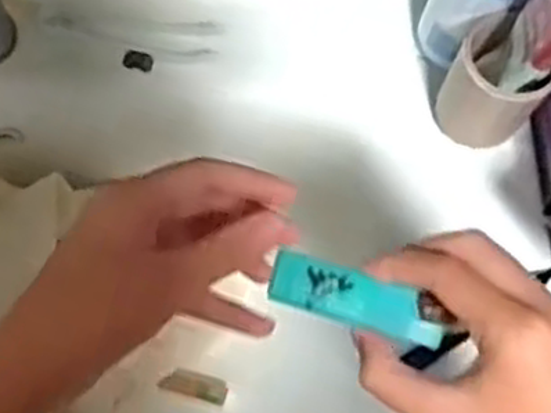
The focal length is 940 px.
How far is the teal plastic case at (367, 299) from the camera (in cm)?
40.5
